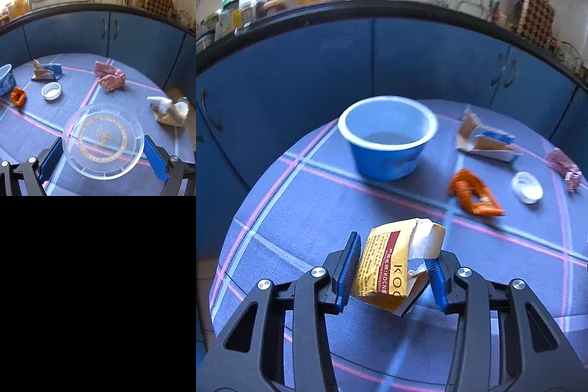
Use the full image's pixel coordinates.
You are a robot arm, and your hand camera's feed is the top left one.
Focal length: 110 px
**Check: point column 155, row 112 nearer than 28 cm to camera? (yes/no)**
yes

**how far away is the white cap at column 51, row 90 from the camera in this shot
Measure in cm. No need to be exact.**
21 cm

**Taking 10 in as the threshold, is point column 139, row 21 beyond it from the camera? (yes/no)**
yes

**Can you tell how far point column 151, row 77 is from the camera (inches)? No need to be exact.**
33 in

